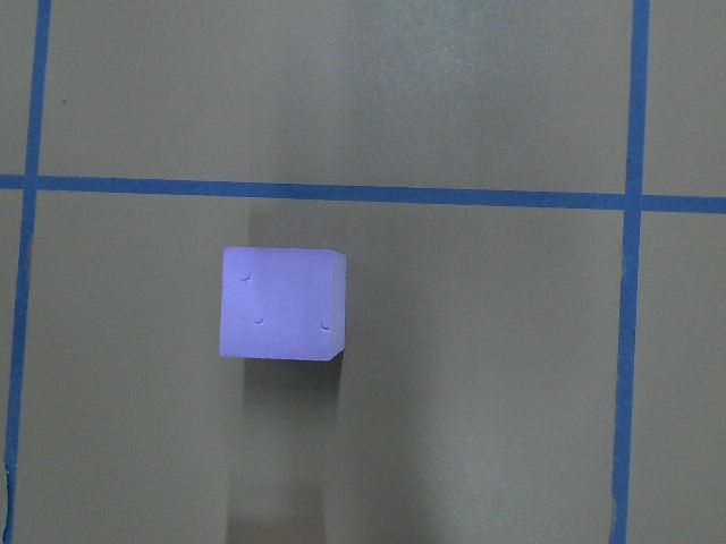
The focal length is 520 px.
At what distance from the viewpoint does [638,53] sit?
328mm

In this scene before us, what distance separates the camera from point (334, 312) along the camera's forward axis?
293 millimetres

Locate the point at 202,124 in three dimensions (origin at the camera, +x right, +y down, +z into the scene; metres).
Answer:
(-0.109, -0.099, 0.354)

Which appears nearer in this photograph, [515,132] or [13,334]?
[515,132]

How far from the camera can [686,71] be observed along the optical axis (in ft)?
1.064

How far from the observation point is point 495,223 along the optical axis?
13.13 inches

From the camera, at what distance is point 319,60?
1.139 ft

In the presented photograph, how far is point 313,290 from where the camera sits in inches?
11.09

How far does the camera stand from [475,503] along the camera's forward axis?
1.083 feet

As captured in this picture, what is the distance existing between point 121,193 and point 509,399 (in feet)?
0.958

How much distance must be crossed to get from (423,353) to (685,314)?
162mm

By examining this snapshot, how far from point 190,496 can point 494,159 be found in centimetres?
29.9

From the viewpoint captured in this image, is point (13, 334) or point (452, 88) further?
point (13, 334)

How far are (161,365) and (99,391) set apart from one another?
0.048 meters

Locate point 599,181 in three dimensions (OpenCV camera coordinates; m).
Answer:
(0.148, -0.055, 0.328)

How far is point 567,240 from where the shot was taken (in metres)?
0.329

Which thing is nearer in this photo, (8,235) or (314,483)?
(314,483)

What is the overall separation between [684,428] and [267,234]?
0.289m

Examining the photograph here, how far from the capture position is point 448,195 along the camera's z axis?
33.7 cm

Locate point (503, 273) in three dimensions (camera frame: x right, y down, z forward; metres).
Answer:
(0.089, 0.002, 0.332)

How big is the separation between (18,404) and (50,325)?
5.9cm
